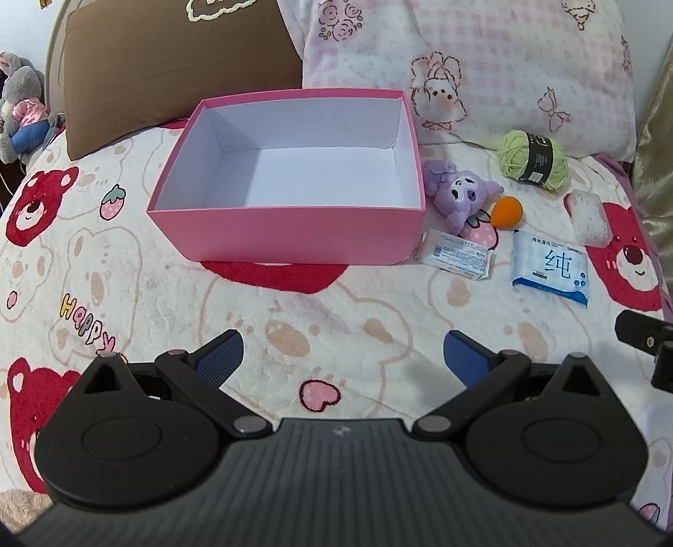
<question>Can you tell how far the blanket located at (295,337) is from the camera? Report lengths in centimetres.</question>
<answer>32.2 centimeters.</answer>
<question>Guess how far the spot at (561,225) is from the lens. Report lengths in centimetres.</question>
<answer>37.5 centimeters.</answer>
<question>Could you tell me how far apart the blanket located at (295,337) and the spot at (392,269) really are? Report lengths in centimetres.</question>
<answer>13.8 centimeters.</answer>
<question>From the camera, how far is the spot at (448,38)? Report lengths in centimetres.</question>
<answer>37.1 centimeters.</answer>
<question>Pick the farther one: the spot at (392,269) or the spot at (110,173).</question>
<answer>The spot at (110,173).</answer>
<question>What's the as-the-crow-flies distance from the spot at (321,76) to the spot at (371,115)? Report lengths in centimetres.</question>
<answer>11.3 centimeters.</answer>
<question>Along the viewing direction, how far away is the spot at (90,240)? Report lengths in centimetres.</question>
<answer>39.7 centimeters.</answer>
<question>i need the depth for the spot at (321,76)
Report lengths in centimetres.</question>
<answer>44.3 centimeters.</answer>
